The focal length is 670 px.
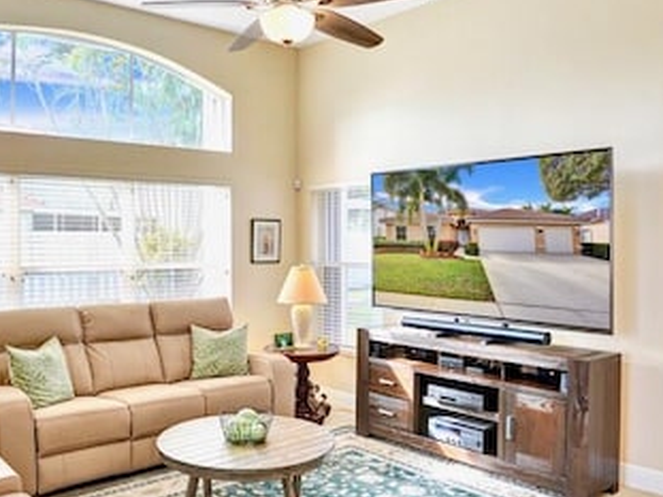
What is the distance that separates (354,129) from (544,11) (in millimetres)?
1846

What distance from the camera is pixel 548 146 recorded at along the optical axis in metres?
4.55

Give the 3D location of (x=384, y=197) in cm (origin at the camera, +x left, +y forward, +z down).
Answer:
(-40, 523, -40)

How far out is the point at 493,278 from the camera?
455cm

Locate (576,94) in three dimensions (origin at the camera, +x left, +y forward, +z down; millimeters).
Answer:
(-1554, 4414, -985)

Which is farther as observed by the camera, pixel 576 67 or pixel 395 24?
pixel 395 24

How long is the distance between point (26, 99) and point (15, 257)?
115 centimetres

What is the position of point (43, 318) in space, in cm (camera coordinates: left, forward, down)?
(187, 424, 45)

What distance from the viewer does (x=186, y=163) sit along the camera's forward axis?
5554mm

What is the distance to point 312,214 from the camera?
6232 mm

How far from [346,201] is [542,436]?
278 cm

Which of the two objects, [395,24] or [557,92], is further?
[395,24]

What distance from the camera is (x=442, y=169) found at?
4814mm

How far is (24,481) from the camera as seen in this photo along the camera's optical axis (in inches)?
141

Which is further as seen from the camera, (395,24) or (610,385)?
(395,24)

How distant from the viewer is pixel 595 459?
3.88 metres

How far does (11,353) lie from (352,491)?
7.14 ft

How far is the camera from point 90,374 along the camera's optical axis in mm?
4286

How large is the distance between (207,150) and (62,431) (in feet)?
9.09

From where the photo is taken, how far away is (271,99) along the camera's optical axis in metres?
6.14

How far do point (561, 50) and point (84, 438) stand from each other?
150 inches
